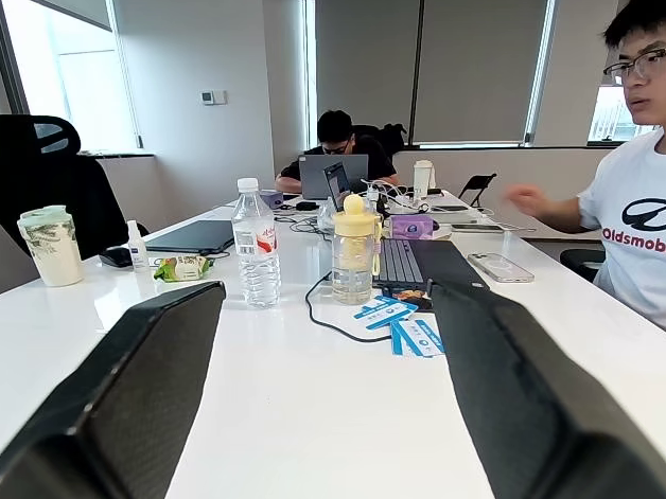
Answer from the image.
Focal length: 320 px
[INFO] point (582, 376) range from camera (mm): 55
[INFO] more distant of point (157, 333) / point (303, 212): point (303, 212)
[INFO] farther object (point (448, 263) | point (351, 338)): point (448, 263)
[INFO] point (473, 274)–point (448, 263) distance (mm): 73
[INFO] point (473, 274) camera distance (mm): 713
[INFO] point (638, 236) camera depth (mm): 681
